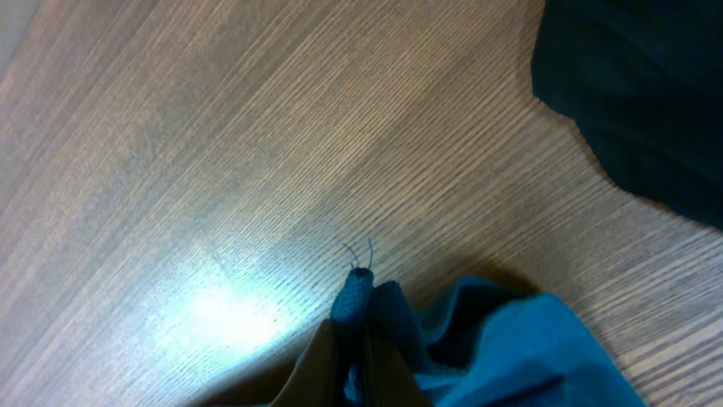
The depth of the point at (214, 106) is 10.5 in.
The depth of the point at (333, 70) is 9.1 in.
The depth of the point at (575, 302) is 7.2 in.
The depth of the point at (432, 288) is 8.3 in.
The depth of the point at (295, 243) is 9.6 in.
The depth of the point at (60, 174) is 13.3 in.
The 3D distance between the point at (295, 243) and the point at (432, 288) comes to 3.7 in.
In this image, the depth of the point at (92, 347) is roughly 12.9 in.
